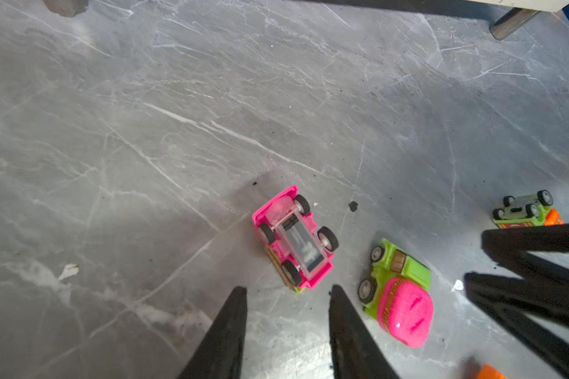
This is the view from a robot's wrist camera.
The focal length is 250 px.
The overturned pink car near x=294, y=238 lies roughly 3.6 centimeters from the fingertips.
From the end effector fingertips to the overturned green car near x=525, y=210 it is 22.8 centimeters.
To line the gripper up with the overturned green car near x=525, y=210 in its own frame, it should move 20.0 centimeters to the right and 4.1 centimeters down.
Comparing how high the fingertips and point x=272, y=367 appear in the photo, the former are higher.
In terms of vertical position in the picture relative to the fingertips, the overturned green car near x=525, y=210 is further up.
